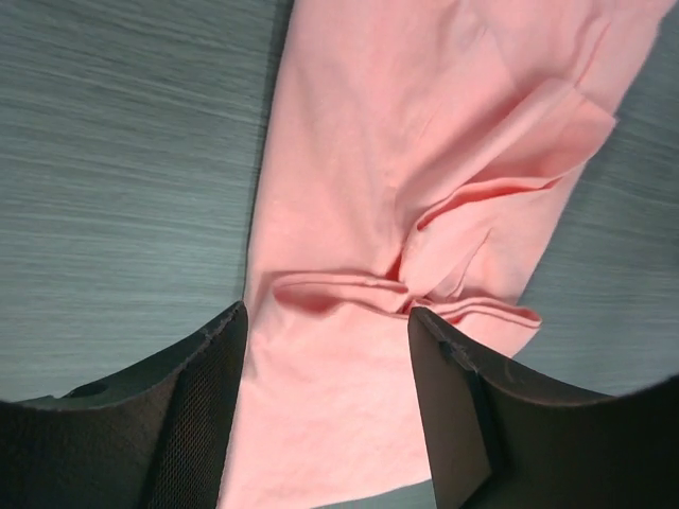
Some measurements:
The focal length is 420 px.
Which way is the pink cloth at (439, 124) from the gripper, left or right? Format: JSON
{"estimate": "right"}

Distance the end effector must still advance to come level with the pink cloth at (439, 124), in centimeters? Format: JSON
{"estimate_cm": 13.6}

